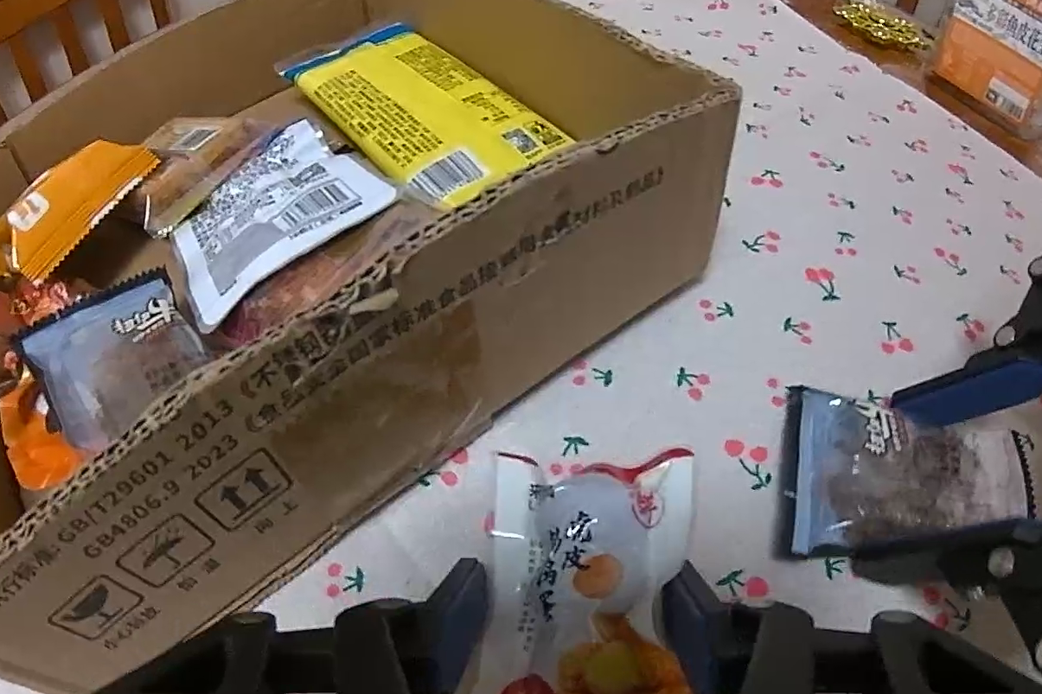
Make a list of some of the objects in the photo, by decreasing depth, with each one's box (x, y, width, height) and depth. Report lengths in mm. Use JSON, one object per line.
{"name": "yellow snack packet", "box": [281, 23, 292, 185], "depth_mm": 220}
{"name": "blue snack packet", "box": [778, 386, 255, 171], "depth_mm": 169}
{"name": "blue snack packet", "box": [12, 271, 198, 182], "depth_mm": 141}

